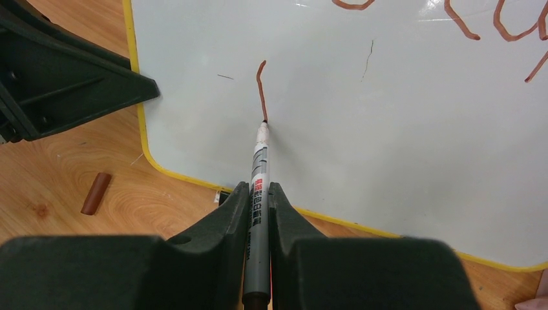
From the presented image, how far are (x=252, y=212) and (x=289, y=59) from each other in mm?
100

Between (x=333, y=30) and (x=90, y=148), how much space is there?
26.8 centimetres

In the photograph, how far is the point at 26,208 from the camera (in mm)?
270

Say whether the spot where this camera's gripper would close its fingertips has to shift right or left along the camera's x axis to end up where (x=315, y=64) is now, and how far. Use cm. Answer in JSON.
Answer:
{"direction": "right", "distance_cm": 3.3}

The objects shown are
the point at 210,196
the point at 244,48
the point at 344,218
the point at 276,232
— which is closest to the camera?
the point at 276,232

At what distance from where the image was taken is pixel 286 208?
0.349 ft

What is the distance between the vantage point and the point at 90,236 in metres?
0.035

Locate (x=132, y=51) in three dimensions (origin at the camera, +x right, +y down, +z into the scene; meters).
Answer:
(-0.096, -0.070, 0.189)

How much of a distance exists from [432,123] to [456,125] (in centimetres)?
1.4

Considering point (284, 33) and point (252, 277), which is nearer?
point (252, 277)

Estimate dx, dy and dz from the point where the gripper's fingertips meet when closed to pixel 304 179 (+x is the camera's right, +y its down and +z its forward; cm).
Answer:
(3.2, 0.2, 7.3)

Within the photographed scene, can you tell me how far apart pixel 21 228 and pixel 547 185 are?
434 millimetres

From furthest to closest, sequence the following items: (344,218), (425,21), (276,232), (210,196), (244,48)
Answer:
(210,196), (344,218), (244,48), (425,21), (276,232)

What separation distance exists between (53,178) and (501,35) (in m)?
0.377

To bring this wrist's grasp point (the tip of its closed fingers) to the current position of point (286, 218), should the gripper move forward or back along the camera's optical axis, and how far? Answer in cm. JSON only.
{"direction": "back", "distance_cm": 5.4}

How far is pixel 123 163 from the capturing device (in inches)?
11.17

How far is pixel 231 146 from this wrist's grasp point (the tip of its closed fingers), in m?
0.077

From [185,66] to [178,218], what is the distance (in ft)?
0.490

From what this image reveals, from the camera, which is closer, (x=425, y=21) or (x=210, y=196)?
(x=425, y=21)

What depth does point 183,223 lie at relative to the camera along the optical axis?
26.7 centimetres

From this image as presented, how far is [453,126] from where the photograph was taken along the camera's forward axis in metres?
0.175

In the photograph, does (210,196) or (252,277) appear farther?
(210,196)

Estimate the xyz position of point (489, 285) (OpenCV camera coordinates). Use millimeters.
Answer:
(199, 121, 251)

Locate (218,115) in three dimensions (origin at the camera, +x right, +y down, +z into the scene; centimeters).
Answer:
(-3.9, -2.7, 20.4)

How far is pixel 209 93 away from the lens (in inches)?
7.68

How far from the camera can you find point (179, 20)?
0.171m

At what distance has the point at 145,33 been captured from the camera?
0.180 metres
